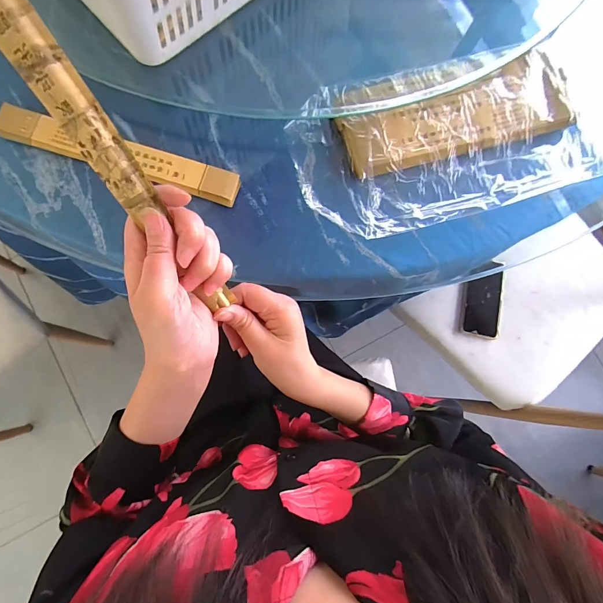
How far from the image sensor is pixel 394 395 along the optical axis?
373 mm

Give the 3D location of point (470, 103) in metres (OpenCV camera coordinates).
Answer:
(0.185, -0.219, 0.409)

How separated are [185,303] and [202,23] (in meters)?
0.32

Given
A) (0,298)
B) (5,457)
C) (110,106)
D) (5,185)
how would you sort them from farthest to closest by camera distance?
(5,457) > (0,298) > (110,106) > (5,185)

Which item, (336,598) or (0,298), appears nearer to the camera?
(336,598)

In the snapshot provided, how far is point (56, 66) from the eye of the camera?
19.1 centimetres

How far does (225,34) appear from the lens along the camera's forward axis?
396mm

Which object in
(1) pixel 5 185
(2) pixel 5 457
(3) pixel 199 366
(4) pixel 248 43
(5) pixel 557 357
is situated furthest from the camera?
(2) pixel 5 457

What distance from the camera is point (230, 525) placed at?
0.22 meters

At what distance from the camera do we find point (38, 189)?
0.35m

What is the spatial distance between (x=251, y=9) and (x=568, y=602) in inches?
21.72

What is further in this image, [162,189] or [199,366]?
[199,366]

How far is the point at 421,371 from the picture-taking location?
1.08 meters

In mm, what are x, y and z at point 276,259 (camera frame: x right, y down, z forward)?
(-30, -45, 375)

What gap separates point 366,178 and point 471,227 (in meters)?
0.13

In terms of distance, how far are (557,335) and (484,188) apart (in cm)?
48.8

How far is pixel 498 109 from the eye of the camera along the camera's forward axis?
0.41 meters

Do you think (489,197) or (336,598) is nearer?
(336,598)

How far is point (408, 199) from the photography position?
0.39 m

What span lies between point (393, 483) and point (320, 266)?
22.4cm

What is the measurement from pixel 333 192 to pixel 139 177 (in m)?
0.22

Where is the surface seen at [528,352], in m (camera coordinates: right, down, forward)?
(0.447, 0.105, 0.706)

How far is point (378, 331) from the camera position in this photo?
3.588ft
